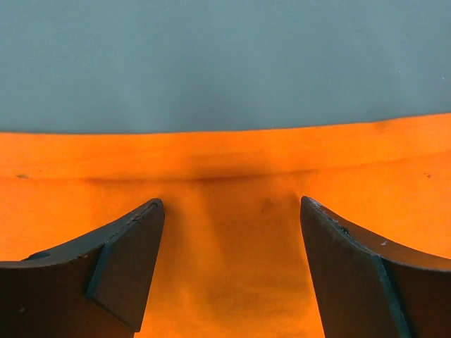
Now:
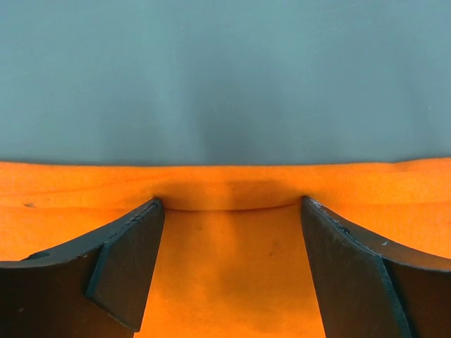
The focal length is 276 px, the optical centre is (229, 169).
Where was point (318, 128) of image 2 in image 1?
[302, 94]
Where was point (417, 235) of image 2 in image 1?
[397, 189]
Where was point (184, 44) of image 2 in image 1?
[172, 18]
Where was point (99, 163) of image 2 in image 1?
[92, 133]
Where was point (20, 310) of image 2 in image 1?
on the gripper
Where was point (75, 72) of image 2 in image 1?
[65, 46]
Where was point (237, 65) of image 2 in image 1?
[223, 38]
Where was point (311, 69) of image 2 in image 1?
[292, 40]
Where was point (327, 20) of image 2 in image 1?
out of view
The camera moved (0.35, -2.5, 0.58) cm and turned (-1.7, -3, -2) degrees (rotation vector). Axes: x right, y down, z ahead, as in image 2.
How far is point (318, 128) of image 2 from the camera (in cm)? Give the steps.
Match in image 1: (302, 94)
Lens distortion: small
Corrected for the turn = (302, 94) rotated by (1.7, 3, 2) degrees = (321, 87)
Disparity in y = 87 - 128 = -41 px
Pixels from centre = 87 - 169 = -82 px
Depth = (focal length * move down - pixels from centre * move ahead) / disparity = (276 * (-2.5) - (-82) * 0.58) / (-41) = (-690 - (-47.56)) / (-41) = -642.44 / (-41) = 15.7 cm
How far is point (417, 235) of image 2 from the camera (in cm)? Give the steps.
Match in image 1: (397, 189)
Lens distortion: small
Corrected for the turn = (397, 189) rotated by (1.7, 3, 2) degrees = (416, 188)
Disparity in y = 188 - 235 = -47 px
Pixels from centre = 188 - 169 = 19 px
Depth = (focal length * move down - pixels from centre * move ahead) / disparity = (276 * (-2.5) - 19 * 0.58) / (-47) = (-690 - 11.02) / (-47) = -701.02 / (-47) = 14.9 cm
